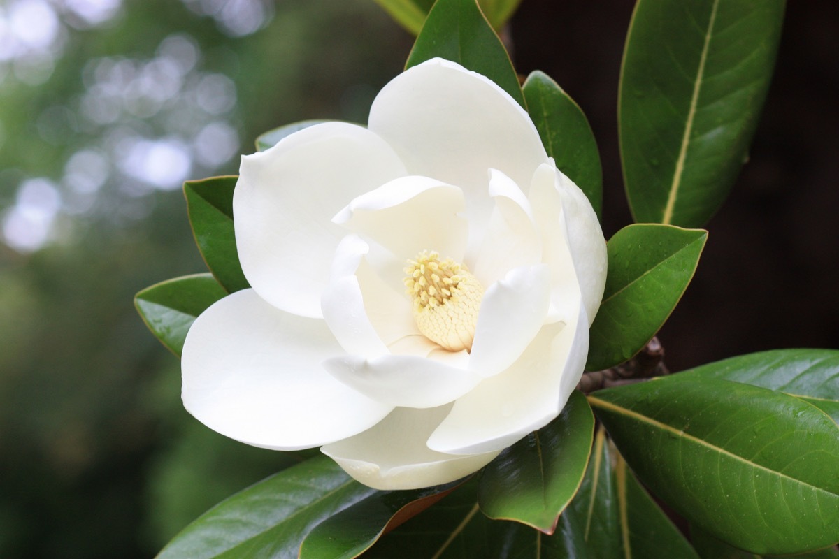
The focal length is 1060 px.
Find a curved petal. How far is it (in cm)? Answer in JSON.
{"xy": [268, 378], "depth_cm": 41.2}
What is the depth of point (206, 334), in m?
0.41
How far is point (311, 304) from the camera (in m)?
0.42
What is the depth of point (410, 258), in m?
0.45
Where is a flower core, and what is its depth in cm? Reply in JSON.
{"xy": [444, 299], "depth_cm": 42.7}
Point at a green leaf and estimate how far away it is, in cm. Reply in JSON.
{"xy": [641, 287], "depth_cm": 37.9}
